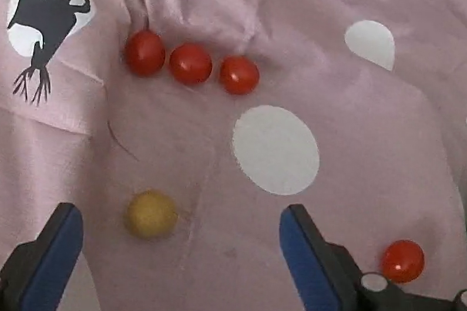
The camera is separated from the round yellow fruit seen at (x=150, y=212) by 17 cm.
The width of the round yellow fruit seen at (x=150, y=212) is 3 cm.
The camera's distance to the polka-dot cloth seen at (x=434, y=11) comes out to 29 cm.
